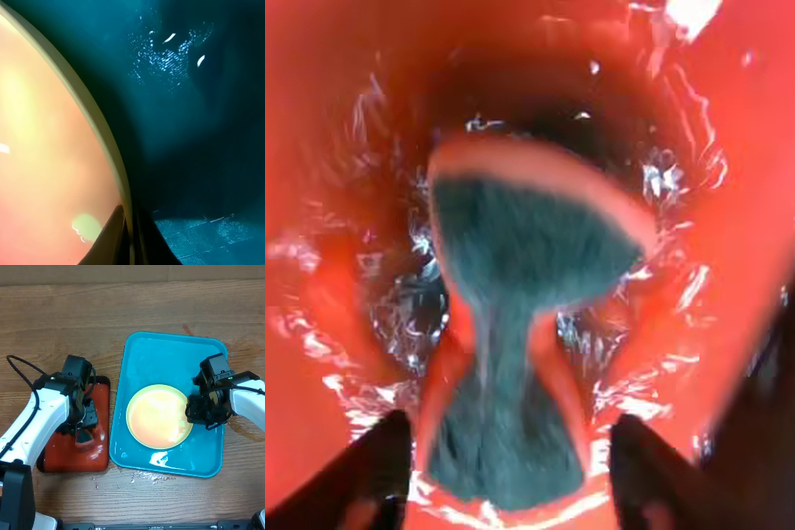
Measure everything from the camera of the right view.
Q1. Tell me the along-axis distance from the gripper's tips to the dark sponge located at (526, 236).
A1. That'd be 14 mm.

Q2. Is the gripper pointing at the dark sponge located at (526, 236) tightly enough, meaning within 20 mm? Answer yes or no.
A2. No

